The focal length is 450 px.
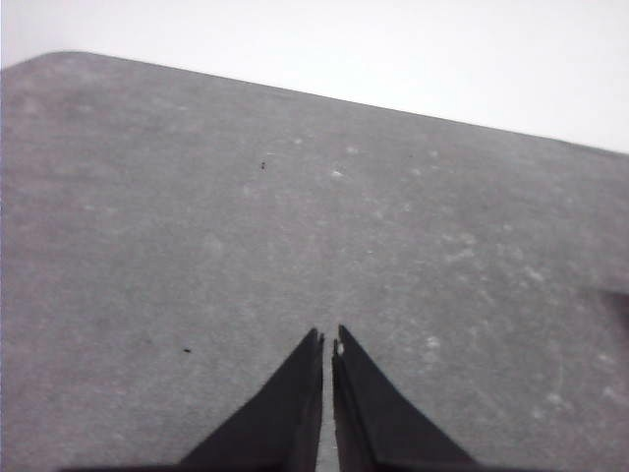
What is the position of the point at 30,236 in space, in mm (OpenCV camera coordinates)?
(-202, 1, 306)

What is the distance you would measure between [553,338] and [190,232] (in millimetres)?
278

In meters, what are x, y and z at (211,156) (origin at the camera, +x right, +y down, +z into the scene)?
(-0.118, -0.080, 0.458)

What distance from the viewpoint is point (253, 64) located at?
677mm

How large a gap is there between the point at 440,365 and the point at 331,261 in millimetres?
114

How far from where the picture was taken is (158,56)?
675 millimetres

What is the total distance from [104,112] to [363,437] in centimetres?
52.2

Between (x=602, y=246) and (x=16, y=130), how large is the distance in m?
0.59

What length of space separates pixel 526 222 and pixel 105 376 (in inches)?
15.98

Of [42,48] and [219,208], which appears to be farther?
[42,48]

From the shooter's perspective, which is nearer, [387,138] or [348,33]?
[387,138]

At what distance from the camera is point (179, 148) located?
460mm

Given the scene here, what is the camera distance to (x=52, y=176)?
0.37 m

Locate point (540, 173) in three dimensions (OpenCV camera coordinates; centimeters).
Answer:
(28.0, -8.1, 59.1)

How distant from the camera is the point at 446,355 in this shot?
286mm

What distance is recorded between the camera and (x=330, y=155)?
1.694 ft

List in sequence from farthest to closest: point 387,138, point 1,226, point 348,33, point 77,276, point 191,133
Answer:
1. point 348,33
2. point 387,138
3. point 191,133
4. point 1,226
5. point 77,276

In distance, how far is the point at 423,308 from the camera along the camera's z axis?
1.053 ft

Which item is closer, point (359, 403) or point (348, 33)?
point (359, 403)

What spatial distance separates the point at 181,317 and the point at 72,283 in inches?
2.85

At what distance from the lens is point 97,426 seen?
20.6 centimetres

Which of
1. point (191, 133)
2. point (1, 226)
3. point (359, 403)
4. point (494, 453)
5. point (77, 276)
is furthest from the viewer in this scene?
point (191, 133)

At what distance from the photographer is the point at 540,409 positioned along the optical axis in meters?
0.27
